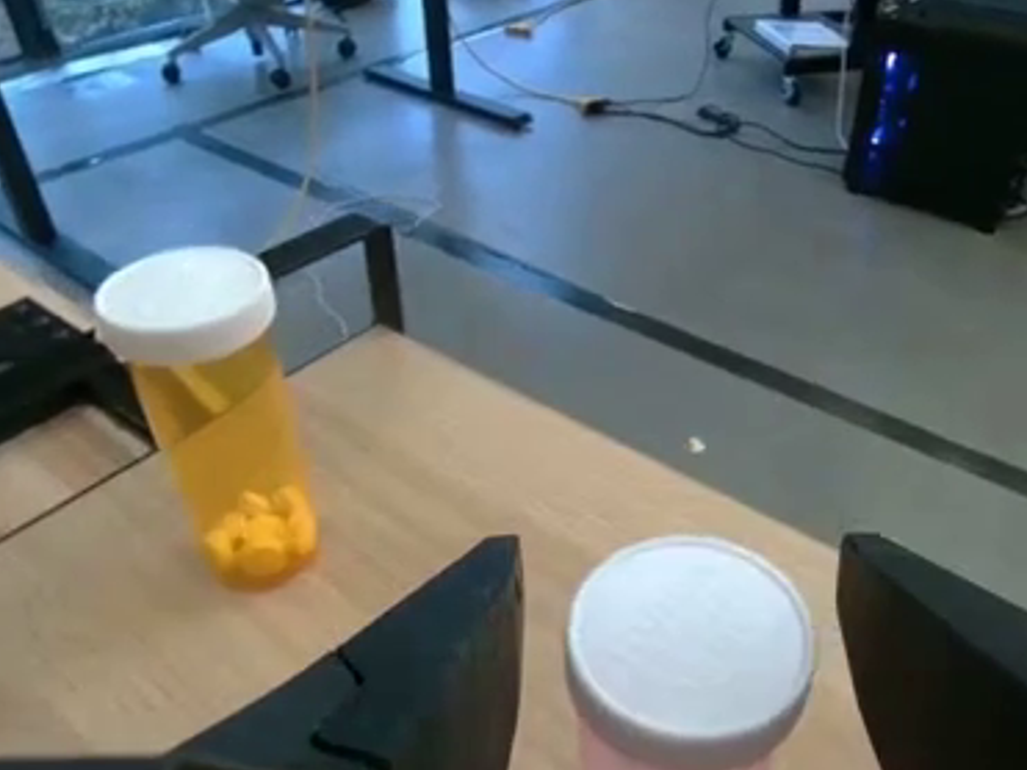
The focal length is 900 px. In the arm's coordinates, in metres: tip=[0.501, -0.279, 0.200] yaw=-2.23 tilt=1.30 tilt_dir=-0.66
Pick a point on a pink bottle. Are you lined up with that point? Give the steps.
Pink bottle: pixel (687, 619)
Spot straight below the gripper: (697, 567)
Offset right in the image: about -0.003 m
Offset up in the image: about -0.015 m
Image right, in the arm's axes = (cos(yaw), sin(yaw)) = (cos(-2.23), sin(-2.23)) = (-0.612, -0.790)
Image up, in the arm's axes = (-sin(yaw), cos(yaw)) = (0.790, -0.612)
Move = offset right * image right + offset up * image up = -0.003 * (-0.612, -0.790) + (-0.015) * (0.790, -0.612) = (-0.010, 0.012) m
Goal = tip + move = (0.501, -0.279) + (-0.010, 0.012) = (0.491, -0.267) m
Distance to move = sqrt((-0.010)^2 + 0.012^2) = 0.016 m
Lined up (within 0.02 m)? 0.016 < 0.02, so yes
